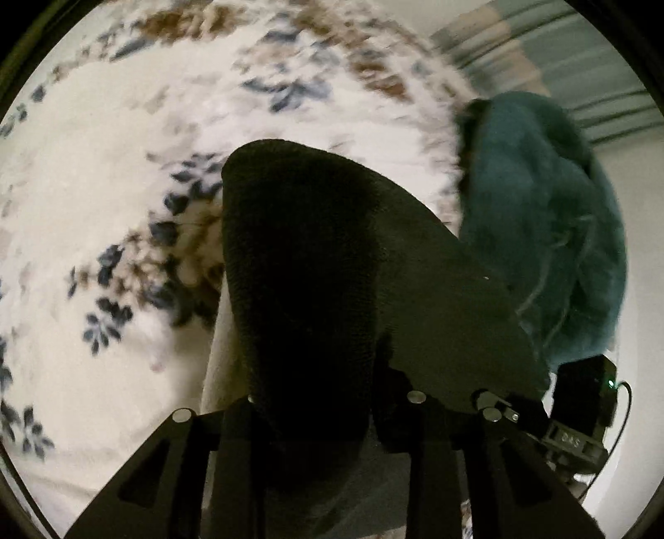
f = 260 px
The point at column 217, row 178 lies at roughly 17 centimeters from the camera.
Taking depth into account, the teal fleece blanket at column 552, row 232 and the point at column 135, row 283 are 64 centimeters apart.
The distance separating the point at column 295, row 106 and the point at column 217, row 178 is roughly 12 centimeters.
